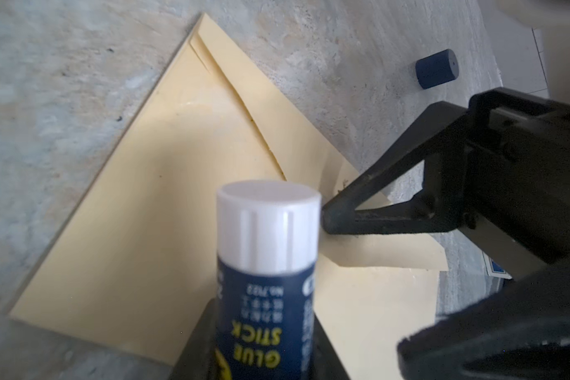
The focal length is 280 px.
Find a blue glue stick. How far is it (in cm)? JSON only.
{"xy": [267, 212], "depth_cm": 5.7}
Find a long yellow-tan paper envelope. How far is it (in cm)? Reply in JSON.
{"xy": [121, 286], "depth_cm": 8.2}
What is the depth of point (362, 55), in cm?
19.2
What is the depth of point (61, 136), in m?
0.079
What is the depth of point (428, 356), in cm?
7.8
